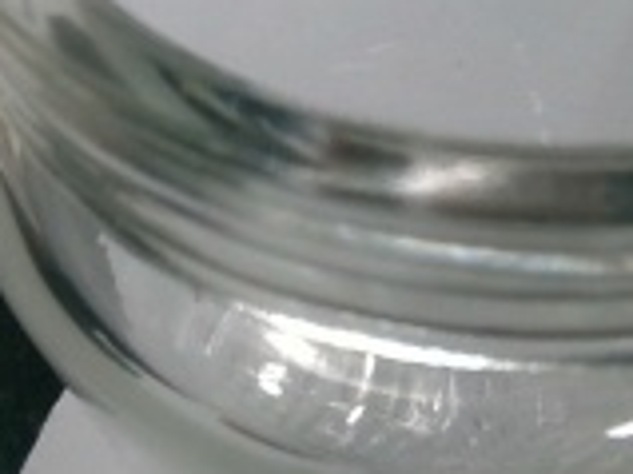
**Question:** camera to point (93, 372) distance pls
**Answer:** 7.7 cm

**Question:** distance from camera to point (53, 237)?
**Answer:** 8.1 cm

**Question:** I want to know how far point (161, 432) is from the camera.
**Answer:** 7.6 cm

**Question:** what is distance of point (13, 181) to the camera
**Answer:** 8.4 cm

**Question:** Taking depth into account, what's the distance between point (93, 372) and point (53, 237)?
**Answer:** 1.3 cm

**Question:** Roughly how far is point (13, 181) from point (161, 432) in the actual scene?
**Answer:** 2.8 cm

